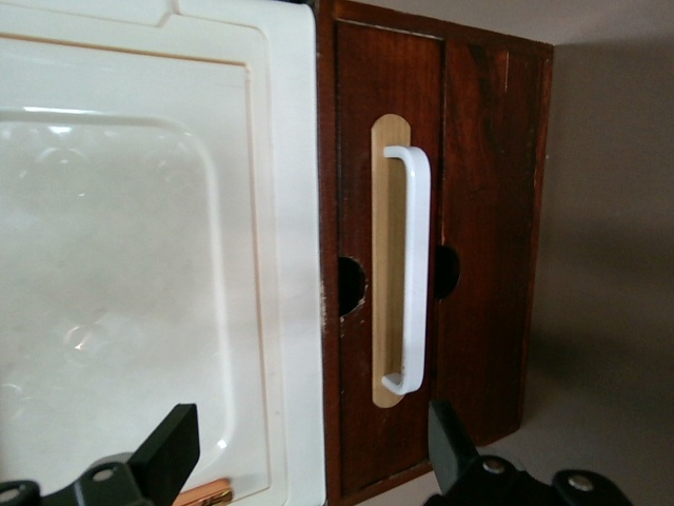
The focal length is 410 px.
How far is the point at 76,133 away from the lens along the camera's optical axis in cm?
19.0

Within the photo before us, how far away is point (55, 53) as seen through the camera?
0.591 ft

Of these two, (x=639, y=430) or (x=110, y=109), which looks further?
(x=639, y=430)

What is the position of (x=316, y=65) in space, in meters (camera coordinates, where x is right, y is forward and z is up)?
(-0.014, 0.235, 0.111)

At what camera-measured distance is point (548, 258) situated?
13.50 inches

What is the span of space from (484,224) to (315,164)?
0.486 feet

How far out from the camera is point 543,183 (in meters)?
0.338

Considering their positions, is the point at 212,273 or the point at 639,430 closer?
the point at 212,273

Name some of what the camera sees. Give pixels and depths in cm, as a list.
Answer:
- white bar handle [413,264]: 25.5 cm

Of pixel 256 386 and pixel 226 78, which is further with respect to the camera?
pixel 256 386

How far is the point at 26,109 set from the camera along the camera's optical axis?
0.590ft

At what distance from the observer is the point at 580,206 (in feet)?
1.026

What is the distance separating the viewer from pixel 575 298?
32.5cm

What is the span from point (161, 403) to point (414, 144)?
0.226 meters

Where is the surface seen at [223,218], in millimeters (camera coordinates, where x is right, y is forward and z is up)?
(-65, 229, 23)

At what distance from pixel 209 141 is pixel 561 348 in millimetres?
315

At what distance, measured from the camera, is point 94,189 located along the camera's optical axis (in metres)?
0.199

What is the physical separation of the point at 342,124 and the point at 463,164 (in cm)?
10.1
